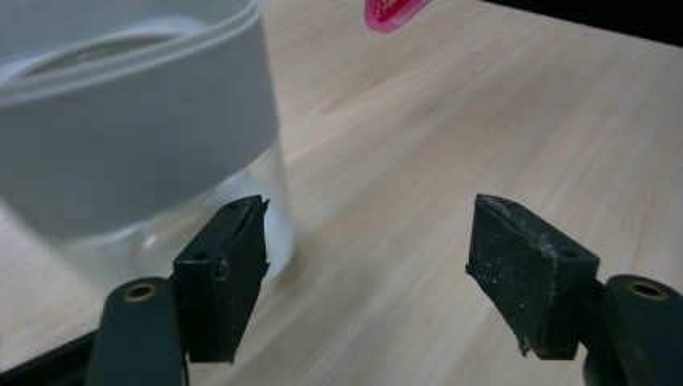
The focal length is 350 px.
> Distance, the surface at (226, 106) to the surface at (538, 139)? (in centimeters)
20.0
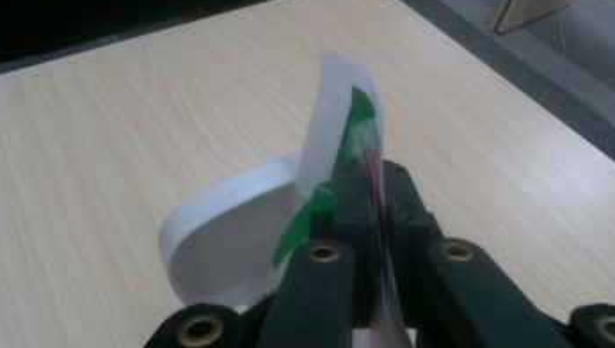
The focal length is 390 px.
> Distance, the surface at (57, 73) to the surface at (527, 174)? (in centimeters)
47.9
